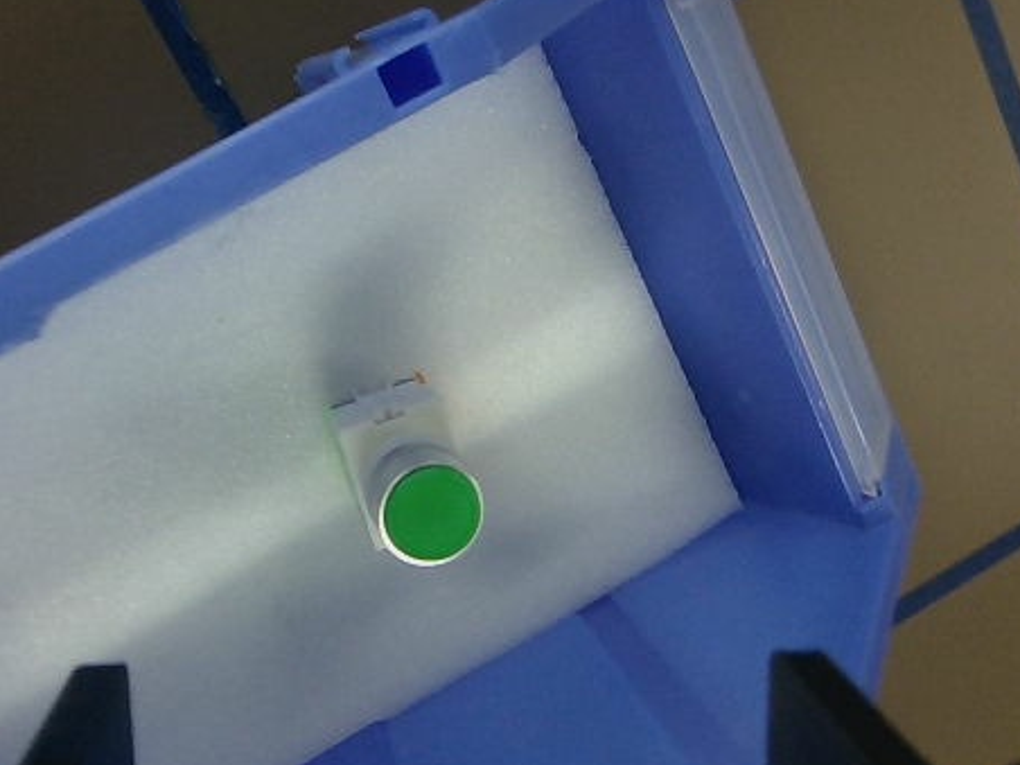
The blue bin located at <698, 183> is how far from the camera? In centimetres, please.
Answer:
28.5
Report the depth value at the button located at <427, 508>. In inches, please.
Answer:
11.9
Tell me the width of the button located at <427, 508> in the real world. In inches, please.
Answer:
1.2
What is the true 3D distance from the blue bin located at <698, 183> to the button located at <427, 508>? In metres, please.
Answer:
0.119
